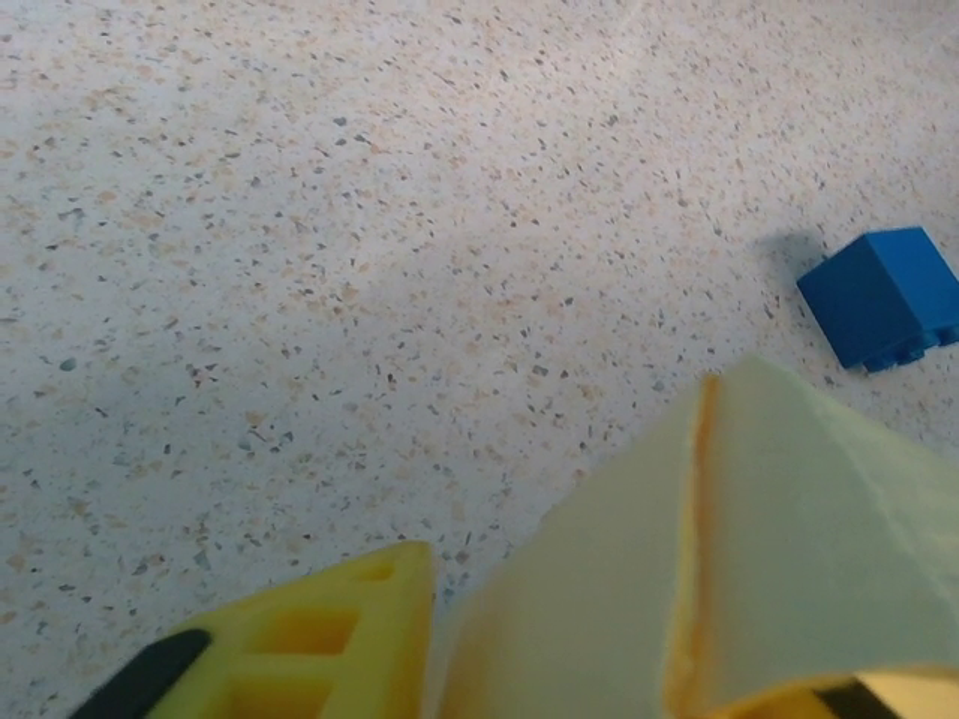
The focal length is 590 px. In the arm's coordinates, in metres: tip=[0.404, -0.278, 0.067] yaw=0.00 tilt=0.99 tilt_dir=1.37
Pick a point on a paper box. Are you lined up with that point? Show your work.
Paper box: at (779, 508)
Going straight down, the gripper lands at: (420, 603)
Offset right in the picture ≈ 0.019 m
Offset up in the picture ≈ 0.002 m
Picture right, in the arm's axes = (cos(yaw), sin(yaw)) = (cos(0.00), sin(0.00)) = (1.000, 0.000)
Picture up, in the arm's axes = (-sin(yaw), cos(yaw)) = (0.000, 1.000)
Move = offset right · picture right + offset up · picture up = 0.019 · (1.000, 0.000) + 0.002 · (0.000, 1.000) = (0.019, 0.002) m
New position = tip + move = (0.404, -0.278) + (0.019, 0.002) = (0.423, -0.276) m
Distance to move = √(0.019² + 0.002²) = 0.019 m
Lined up (within 0.02 m)? 0.019 < 0.02, so yes
